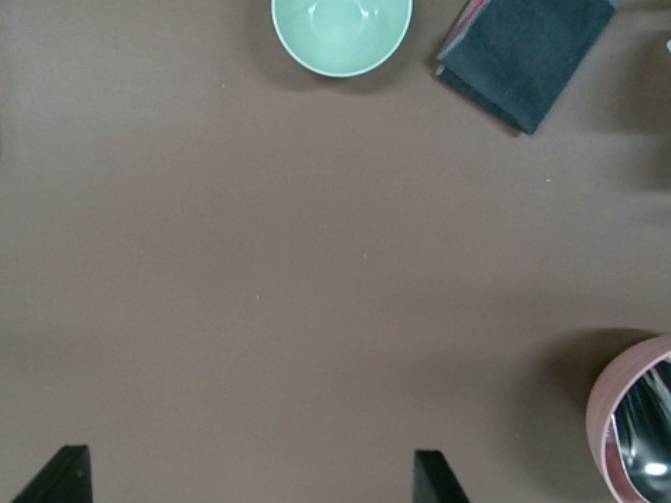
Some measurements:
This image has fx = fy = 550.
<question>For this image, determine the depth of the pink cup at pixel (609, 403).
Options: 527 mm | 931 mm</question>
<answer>527 mm</answer>
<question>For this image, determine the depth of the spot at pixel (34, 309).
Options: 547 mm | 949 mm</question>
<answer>547 mm</answer>
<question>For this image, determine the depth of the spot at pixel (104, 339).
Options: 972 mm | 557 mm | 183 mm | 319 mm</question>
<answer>557 mm</answer>
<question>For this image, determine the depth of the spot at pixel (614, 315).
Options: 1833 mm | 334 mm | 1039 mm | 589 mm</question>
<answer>589 mm</answer>
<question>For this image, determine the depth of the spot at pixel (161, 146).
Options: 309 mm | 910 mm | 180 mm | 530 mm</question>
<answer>530 mm</answer>
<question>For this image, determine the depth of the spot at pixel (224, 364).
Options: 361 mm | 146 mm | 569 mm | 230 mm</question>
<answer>569 mm</answer>
